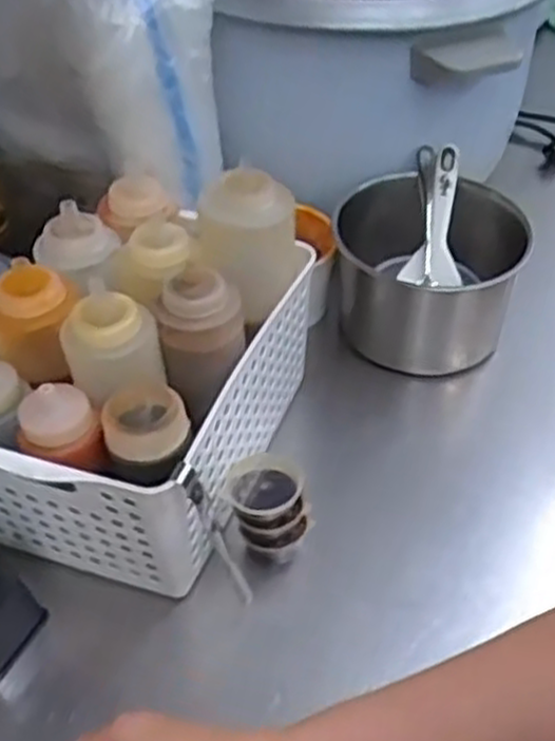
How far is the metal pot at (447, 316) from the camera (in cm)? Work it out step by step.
Opposite edges: (412, 172), (412, 376)
Actual size ≈ 18.9 cm
Size in pixels = 376 − 172 = 204 px
Focal length ≈ 820 px
Depth = focal length × actual size ÷ size in pixels = 820 × 18.9 ÷ 204 = 76.0 cm
